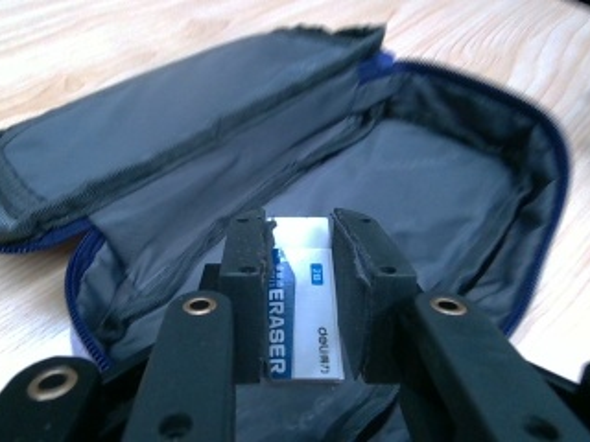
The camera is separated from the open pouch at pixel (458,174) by 21.1cm.
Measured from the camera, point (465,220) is 18.6cm away.
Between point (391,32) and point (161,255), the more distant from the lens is point (391,32).
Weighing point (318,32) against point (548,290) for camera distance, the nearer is point (548,290).
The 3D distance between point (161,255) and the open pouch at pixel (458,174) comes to 15.1cm.
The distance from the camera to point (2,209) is 14.0cm.
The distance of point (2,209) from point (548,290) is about 23.6cm.
